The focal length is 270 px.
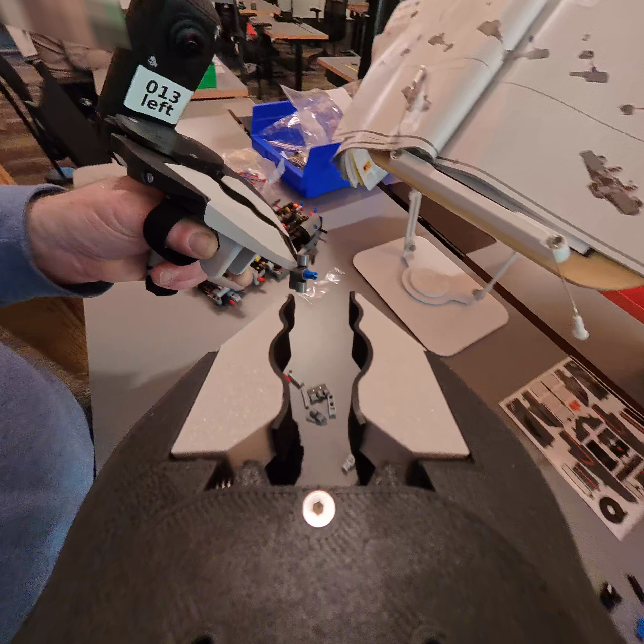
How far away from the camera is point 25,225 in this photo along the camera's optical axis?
0.21 meters

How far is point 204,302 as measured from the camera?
389 mm

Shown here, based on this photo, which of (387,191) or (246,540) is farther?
(387,191)

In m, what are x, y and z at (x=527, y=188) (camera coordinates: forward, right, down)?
(0.255, 0.194, -0.126)

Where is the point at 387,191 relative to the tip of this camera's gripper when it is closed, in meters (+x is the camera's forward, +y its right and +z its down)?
(0.466, 0.150, -0.285)

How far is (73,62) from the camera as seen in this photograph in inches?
57.71

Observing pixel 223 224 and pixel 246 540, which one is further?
pixel 223 224

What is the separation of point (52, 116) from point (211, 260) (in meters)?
1.10

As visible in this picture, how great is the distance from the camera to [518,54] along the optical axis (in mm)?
262

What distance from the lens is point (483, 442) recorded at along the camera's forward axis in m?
0.07

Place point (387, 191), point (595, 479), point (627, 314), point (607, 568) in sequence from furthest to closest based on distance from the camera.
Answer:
point (387, 191)
point (627, 314)
point (595, 479)
point (607, 568)

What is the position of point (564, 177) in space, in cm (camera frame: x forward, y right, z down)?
(24.5, 21.9, -13.1)

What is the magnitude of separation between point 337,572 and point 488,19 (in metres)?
0.43

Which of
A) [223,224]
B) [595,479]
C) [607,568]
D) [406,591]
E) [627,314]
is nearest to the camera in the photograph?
[406,591]

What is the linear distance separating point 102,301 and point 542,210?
0.53 meters

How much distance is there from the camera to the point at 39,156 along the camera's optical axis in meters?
2.36

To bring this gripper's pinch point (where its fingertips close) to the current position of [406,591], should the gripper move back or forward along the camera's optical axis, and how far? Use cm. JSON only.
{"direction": "back", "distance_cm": 11.2}

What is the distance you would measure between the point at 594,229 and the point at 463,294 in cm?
20.2

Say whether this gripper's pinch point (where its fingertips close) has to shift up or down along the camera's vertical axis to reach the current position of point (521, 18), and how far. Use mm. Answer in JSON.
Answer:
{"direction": "up", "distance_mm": 269}

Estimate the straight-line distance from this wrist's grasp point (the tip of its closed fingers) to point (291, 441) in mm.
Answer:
195

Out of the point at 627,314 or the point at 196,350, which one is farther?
the point at 627,314

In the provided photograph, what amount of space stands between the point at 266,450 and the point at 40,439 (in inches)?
9.47

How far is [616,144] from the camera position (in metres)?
0.23

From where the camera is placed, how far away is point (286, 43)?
383.9 centimetres

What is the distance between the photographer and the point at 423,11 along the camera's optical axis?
34.5cm

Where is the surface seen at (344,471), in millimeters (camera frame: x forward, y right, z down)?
(278, 23, 154)

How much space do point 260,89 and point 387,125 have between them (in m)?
4.47
